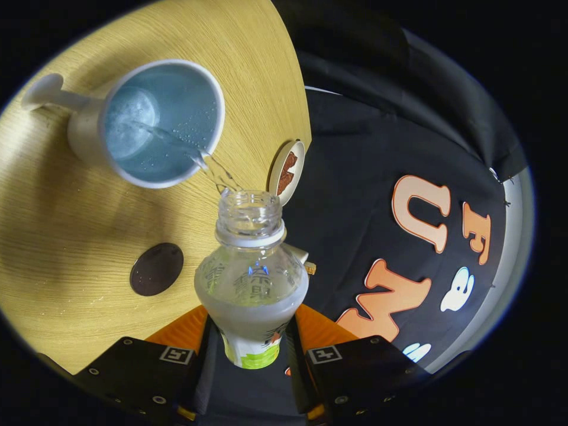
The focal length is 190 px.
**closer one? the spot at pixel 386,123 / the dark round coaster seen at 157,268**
dark round coaster seen at 157,268

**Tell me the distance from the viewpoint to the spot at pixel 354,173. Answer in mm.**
698

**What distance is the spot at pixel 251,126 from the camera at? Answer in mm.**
343

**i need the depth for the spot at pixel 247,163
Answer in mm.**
388

